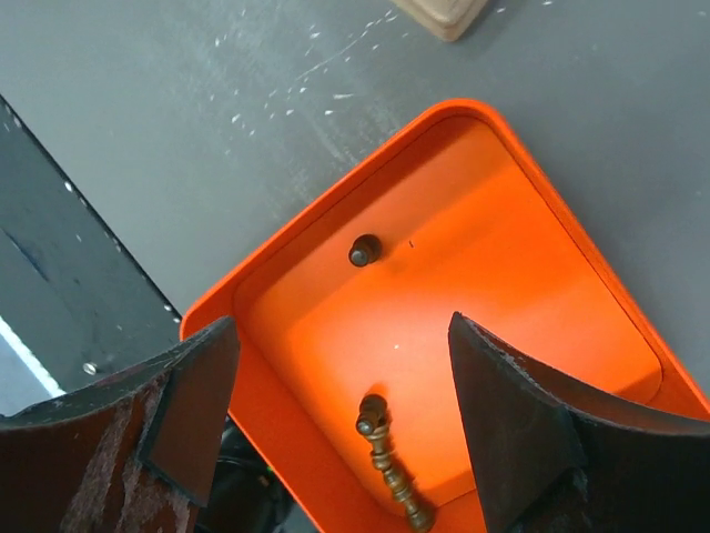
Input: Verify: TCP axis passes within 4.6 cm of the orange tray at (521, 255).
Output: no
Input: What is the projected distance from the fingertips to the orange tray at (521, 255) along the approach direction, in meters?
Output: It's 0.070 m.
